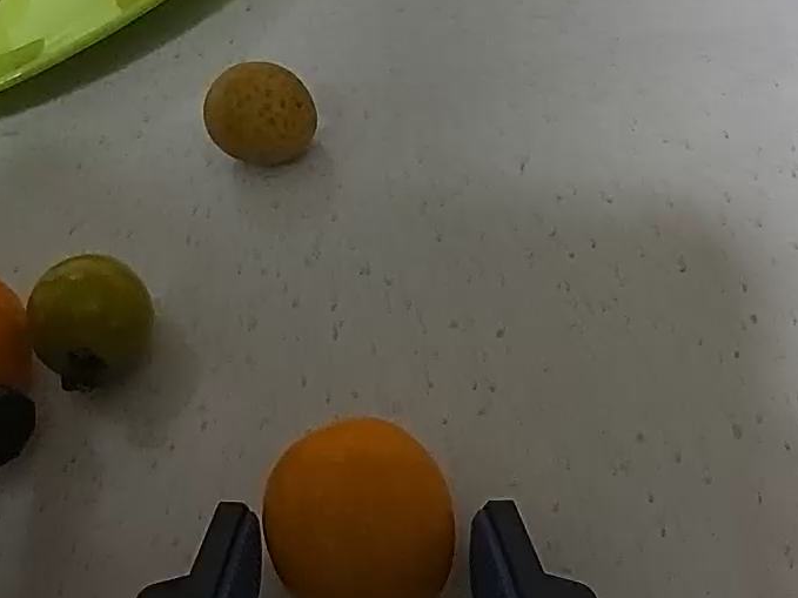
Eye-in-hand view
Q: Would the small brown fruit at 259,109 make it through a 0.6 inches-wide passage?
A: No.
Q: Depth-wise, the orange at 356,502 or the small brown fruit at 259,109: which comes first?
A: The orange is closer to the camera.
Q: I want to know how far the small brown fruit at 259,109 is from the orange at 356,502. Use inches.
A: About 4.0 inches, straight-line.
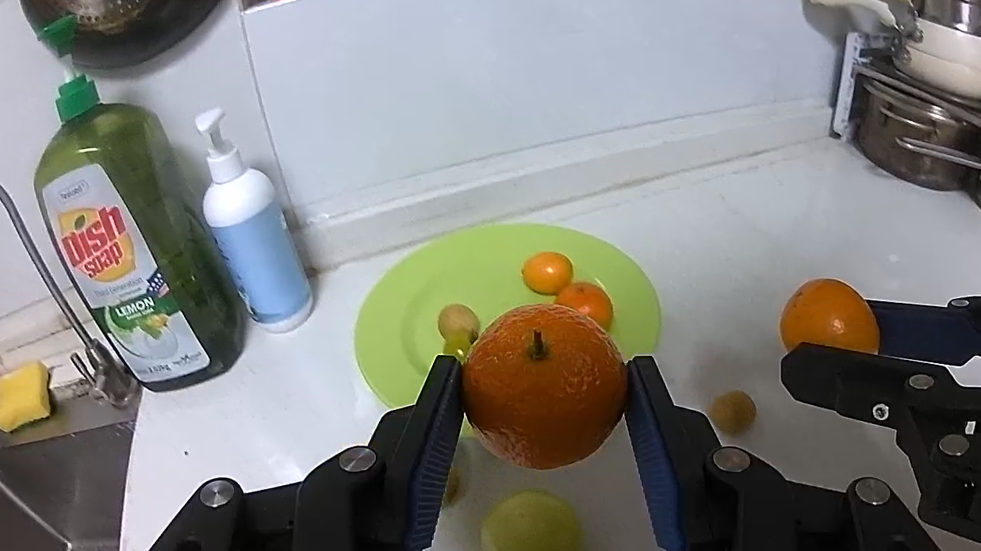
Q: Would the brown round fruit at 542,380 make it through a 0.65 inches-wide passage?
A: No.
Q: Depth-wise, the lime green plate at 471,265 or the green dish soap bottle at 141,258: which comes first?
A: The green dish soap bottle is closer to the camera.
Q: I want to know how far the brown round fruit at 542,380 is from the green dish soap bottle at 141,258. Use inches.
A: About 12.1 inches, straight-line.
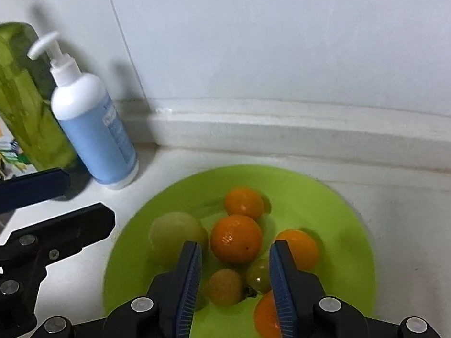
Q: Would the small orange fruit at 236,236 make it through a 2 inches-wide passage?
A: Yes.
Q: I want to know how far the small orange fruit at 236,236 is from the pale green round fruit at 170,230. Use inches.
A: About 2.0 inches, straight-line.
